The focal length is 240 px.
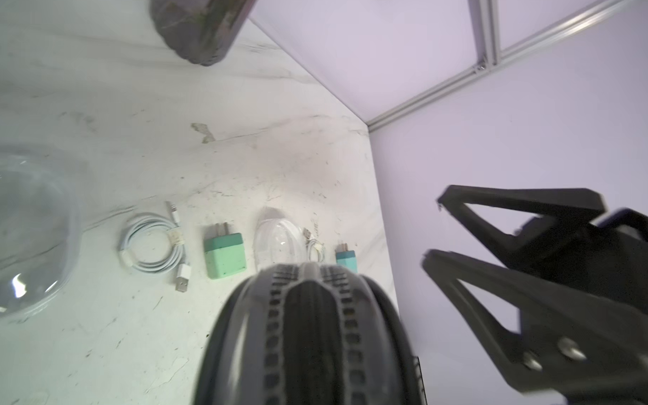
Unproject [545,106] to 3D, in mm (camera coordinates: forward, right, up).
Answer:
(624, 570, 232)

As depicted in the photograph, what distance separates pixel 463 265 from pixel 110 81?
363 millimetres

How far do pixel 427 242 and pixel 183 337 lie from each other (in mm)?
686

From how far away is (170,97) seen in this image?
0.30 m

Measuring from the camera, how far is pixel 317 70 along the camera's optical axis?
624 mm

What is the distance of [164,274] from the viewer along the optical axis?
0.25 metres

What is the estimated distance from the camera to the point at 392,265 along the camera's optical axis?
80.3 cm

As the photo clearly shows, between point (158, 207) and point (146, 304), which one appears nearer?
point (146, 304)

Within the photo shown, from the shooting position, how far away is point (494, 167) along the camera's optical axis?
0.67 metres

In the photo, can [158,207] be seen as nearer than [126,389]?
No

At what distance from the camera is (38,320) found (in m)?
0.18

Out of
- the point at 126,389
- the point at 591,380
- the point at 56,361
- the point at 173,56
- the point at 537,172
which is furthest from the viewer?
the point at 537,172

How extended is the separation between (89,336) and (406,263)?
0.75 m

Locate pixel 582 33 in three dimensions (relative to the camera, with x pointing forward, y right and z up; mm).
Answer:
(595, 635, 389)

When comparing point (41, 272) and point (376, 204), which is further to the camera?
point (376, 204)

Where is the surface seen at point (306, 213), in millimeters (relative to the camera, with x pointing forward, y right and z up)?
(461, -33, -20)

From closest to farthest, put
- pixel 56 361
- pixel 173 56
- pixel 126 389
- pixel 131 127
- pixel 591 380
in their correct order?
pixel 591 380
pixel 56 361
pixel 126 389
pixel 131 127
pixel 173 56

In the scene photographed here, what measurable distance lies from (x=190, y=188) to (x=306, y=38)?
1.429 feet

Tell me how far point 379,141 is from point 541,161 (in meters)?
0.47

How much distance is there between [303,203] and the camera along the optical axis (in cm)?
46.2

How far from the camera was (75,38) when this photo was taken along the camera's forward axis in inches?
9.28

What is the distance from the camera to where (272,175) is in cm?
41.1

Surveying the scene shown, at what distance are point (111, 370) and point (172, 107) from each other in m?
0.27
